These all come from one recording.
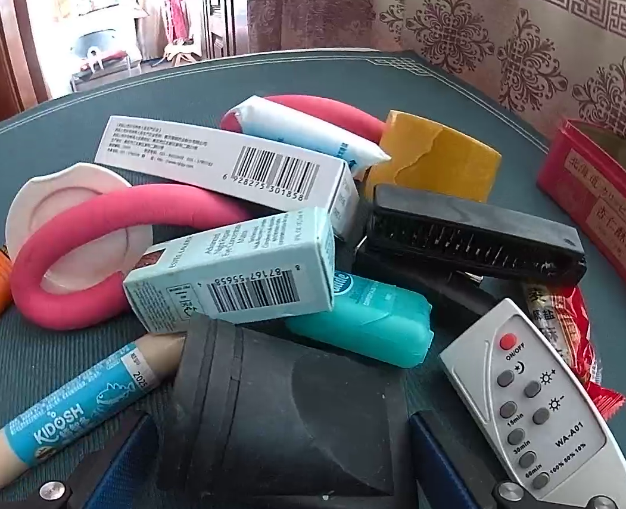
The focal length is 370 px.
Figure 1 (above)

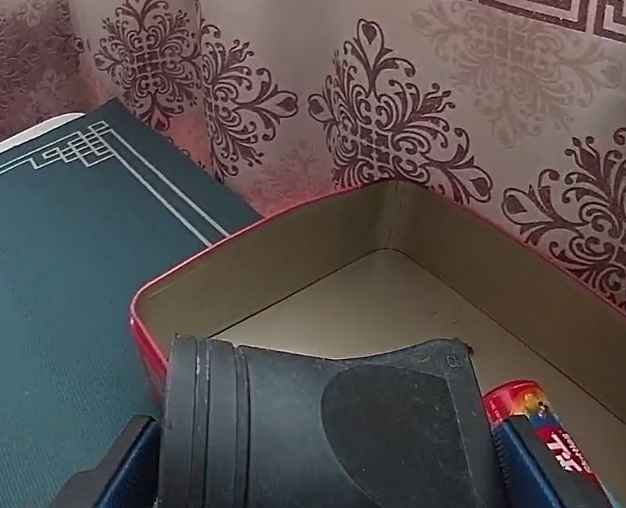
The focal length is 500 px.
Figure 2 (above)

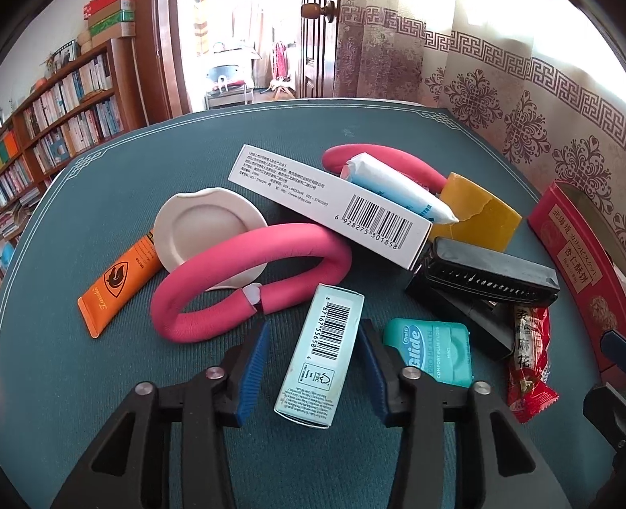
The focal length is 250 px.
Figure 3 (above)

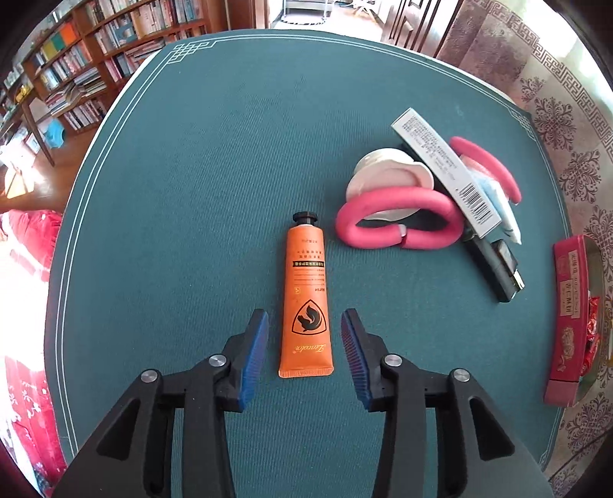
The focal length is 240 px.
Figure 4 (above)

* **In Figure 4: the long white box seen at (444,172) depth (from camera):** 145mm
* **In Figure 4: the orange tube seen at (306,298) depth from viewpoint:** 143mm
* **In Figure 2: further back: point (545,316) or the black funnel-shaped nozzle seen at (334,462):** point (545,316)
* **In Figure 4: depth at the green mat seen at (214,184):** 180mm
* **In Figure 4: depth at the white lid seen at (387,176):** 143mm
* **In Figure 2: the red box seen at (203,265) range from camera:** 229mm
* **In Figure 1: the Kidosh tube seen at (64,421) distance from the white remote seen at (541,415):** 159mm
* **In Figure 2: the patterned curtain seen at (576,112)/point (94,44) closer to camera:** the patterned curtain seen at (576,112)
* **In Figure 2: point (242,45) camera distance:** 306mm
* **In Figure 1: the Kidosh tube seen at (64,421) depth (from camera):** 89mm
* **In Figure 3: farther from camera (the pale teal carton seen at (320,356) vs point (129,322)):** point (129,322)
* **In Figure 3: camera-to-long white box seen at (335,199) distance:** 111mm
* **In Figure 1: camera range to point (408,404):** 121mm
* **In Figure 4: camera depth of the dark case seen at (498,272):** 159mm
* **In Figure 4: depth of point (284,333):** 141mm
